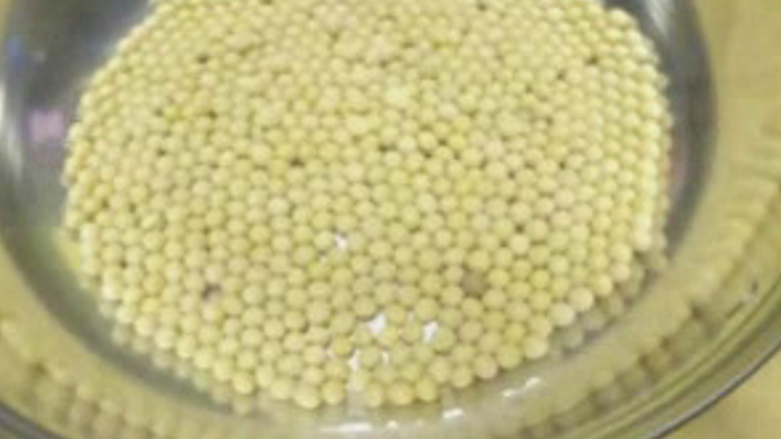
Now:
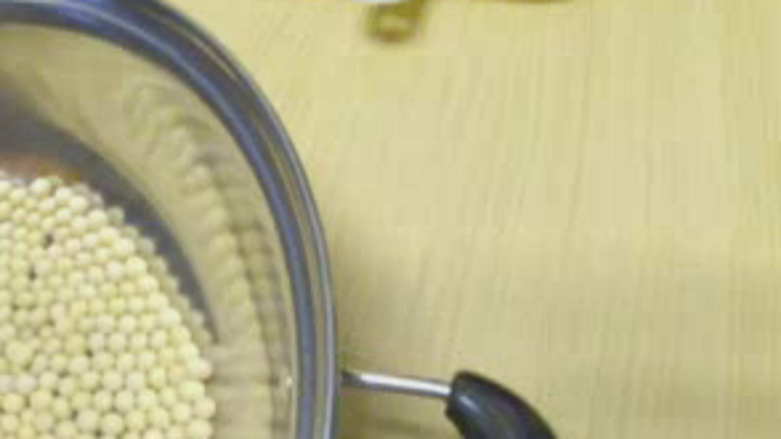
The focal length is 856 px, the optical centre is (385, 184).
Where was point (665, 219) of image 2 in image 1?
out of view
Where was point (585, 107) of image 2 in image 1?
out of view
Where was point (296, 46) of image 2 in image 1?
out of view
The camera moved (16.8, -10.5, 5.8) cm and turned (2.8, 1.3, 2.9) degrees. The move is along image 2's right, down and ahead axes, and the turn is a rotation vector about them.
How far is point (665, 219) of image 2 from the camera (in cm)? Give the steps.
Same point in image 1: out of view, so can't triangulate
Estimated depth ≈ 25.7 cm
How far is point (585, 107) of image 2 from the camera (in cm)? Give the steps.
Same point in image 1: out of view, so can't triangulate
Estimated depth ≈ 28.8 cm
